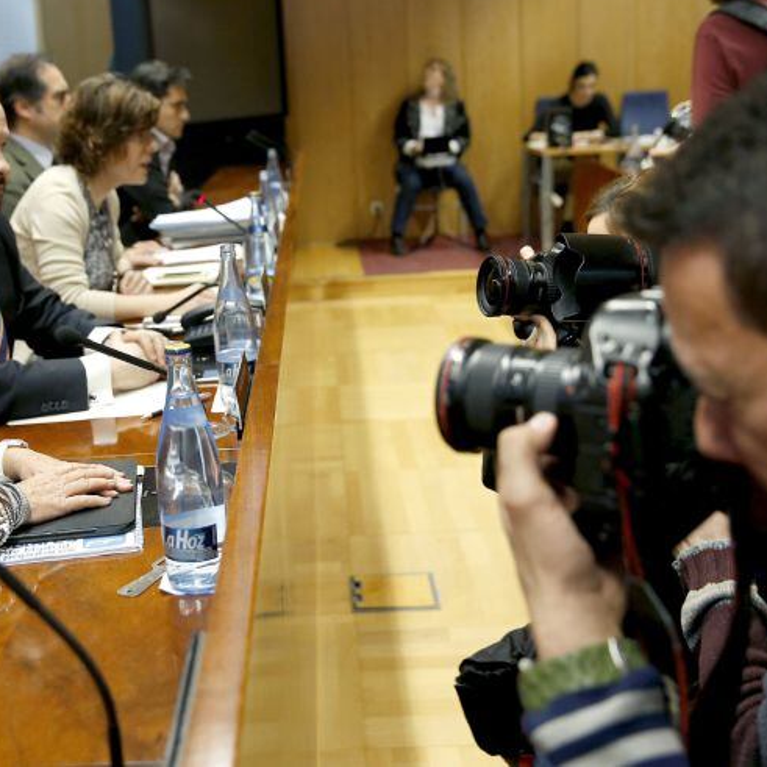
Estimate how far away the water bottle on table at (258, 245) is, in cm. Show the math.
Endpoints: (256, 194), (256, 308)
Real size ~ 32.2 cm
Apparent size = 308 - 194 = 114 px
Focal length ~ 1120 px
Distance = focal length * real size / apparent size = 1120 * 32.2 / 114 = 316.4 cm
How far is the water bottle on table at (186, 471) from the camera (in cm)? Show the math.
Endpoints: (186, 348), (197, 596)
Real size ~ 30.6 cm
Apparent size = sqrt((197 - 186)**2 + (596 - 348)**2) = 248 px
Distance = focal length * real size / apparent size = 1120 * 30.6 / 248 = 138.2 cm
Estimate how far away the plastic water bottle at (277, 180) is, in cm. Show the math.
Endpoints: (268, 149), (284, 213)
Real size ~ 27.8 cm
Apparent size = sqrt((284 - 268)**2 + (213 - 149)**2) = 66 px
Distance = focal length * real size / apparent size = 1120 * 27.8 / 66 = 471.8 cm
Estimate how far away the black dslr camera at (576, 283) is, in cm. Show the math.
Endpoints: (481, 312), (652, 264)
Real size ~ 21.5 cm
Apparent size = sqrt((652 - 481)**2 + (312 - 264)**2) = 178 px
Distance = focal length * real size / apparent size = 1120 * 21.5 / 178 = 135.3 cm
